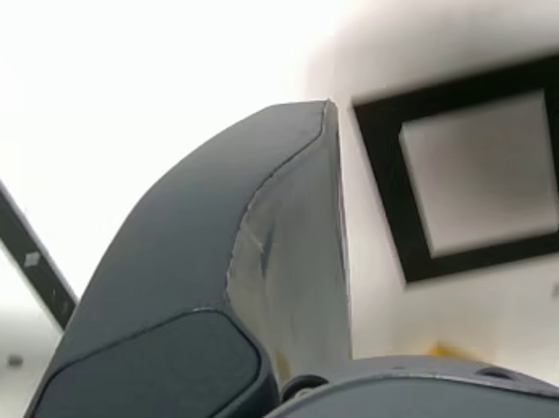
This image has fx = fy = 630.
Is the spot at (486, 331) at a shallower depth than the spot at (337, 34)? No
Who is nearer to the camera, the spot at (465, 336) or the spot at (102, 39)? The spot at (102, 39)
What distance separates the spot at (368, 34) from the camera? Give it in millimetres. 250 mm
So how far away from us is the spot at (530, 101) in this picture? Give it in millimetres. 258 mm
